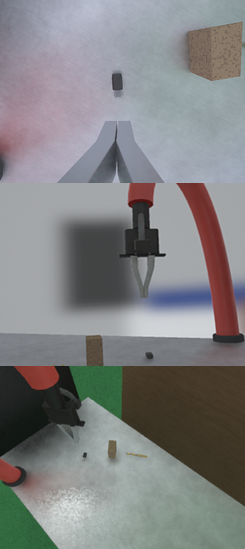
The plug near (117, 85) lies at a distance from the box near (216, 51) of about 13.5 cm.
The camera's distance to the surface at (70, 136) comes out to 28.1 cm.
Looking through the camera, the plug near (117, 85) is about 24.3 cm away.
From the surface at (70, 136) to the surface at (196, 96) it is 22.4 cm.
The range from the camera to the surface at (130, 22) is 22.7 cm.
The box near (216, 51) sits 17.9 cm from the camera.
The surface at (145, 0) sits 22.0 cm from the camera.
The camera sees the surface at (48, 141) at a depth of 28.4 cm.
